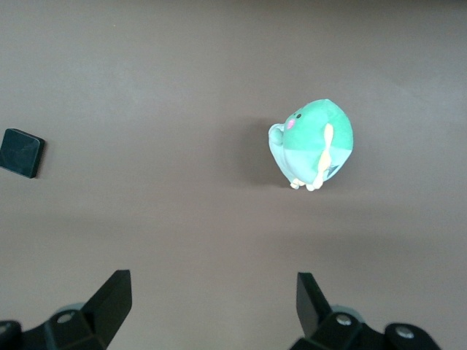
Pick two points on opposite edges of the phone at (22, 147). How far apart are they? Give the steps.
Real span ≈ 8.8 cm
Edges: (14, 172), (27, 133)
Span in pixels = √((27 - 14)² + (172 - 133)²) = 41 px
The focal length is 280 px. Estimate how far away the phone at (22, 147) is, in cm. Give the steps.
Depth = focal length · real span / span in pixels = 280 · 8.8 / 41 = 60.1 cm
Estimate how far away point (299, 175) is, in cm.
44.3
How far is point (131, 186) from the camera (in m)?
0.59
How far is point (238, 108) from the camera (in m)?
0.57
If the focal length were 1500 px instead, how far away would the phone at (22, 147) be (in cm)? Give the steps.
Depth = focal length · real span / span in pixels = 1500 · 8.8 / 41 = 322.0 cm
